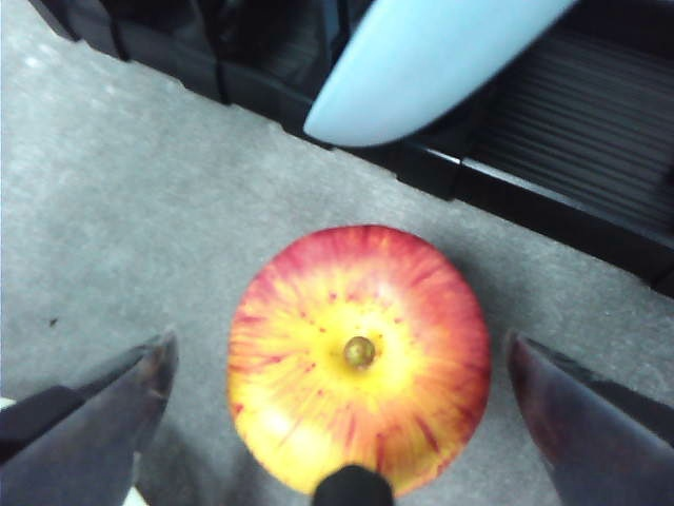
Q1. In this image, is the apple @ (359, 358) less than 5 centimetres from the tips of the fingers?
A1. Yep

